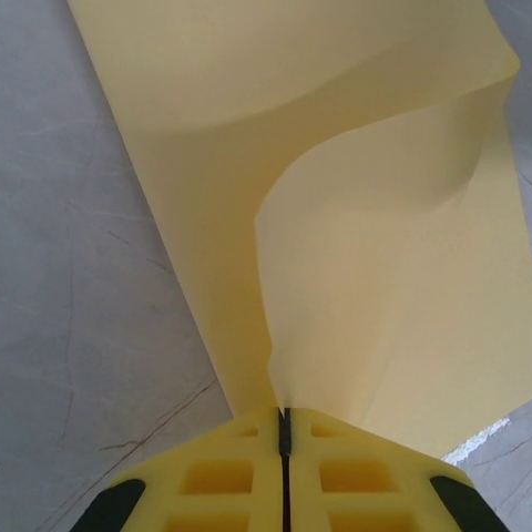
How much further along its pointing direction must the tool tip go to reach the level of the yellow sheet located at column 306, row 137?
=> 1.2 inches
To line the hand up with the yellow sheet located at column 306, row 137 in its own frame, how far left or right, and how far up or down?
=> 0.2 inches right and 2.2 inches up
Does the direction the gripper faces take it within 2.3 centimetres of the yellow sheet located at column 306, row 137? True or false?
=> false
